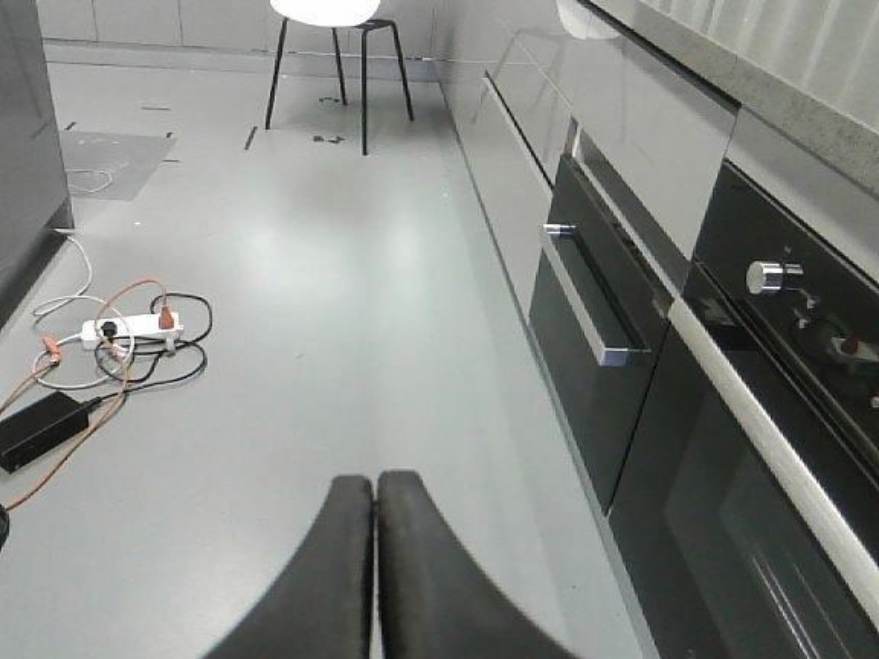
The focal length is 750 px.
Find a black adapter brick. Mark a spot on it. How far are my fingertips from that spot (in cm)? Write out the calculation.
Where the fingertips would meet: pixel (373, 522), depth ≈ 12.0 cm
Black adapter brick: pixel (46, 423), depth ≈ 141.3 cm
Forward = object depth - fingertip depth = 141.3 - 12.0 = 129.3 cm
Right of the fingertips ≈ -60.6 cm
Down from the fingertips ≈ 13.6 cm
Straight-line distance = sqrt(forward^2 + right^2 + down^2) = sqrt(129.3^2 + (-60.6)^2 + 13.6^2) = 143.4 cm
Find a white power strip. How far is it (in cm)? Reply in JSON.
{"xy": [144, 327], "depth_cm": 173.2}
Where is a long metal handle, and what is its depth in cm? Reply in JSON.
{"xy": [826, 522], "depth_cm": 60.3}
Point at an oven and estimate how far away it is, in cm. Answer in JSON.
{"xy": [745, 517], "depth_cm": 80.4}
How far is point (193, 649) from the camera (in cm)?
110.2
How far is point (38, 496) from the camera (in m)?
1.33
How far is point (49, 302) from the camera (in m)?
1.87
